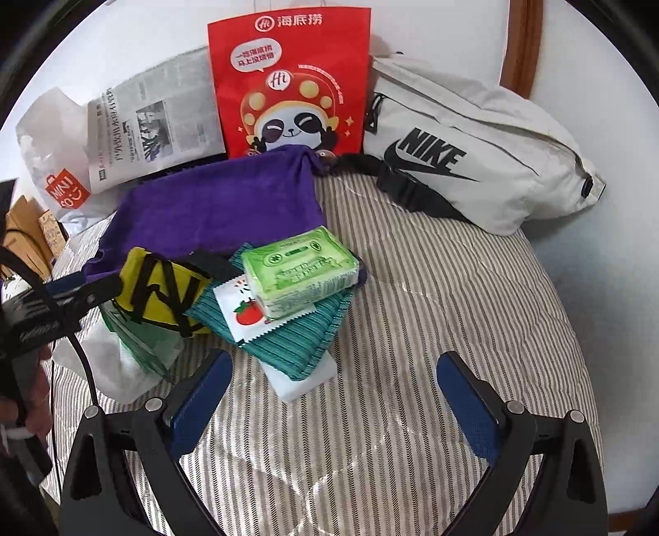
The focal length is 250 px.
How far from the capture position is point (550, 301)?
0.246m

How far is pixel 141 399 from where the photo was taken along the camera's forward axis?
6.85 inches

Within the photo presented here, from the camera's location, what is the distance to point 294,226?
0.983 feet

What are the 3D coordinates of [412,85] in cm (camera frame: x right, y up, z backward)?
(10.8, 27.0, -26.4)

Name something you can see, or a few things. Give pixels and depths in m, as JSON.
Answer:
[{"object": "red panda bag", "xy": [290, 83], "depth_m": 0.279}, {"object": "strawberry sachet", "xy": [243, 309], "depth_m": 0.174}, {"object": "teal cloth", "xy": [297, 338], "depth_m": 0.174}, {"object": "white nike bag", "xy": [474, 153], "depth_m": 0.253}, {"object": "white block", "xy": [291, 390], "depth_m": 0.168}, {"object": "pale green tissue pack", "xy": [301, 272], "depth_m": 0.167}]

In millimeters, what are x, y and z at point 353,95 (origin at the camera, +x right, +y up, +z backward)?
(26, 270, -299)

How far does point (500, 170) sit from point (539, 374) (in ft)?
0.786

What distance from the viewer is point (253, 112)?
0.310 metres

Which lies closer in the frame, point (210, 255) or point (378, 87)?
point (210, 255)

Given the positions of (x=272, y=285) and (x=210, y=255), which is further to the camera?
(x=210, y=255)

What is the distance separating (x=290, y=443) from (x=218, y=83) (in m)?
0.454

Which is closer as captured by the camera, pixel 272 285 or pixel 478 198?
pixel 272 285

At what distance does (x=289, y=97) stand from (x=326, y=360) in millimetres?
350

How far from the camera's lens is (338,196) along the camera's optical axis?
1.141ft

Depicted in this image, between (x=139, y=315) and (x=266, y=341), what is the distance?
0.380 feet

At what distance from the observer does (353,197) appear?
0.347 metres

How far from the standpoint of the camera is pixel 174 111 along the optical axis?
0.910 ft

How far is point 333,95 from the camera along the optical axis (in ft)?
0.976
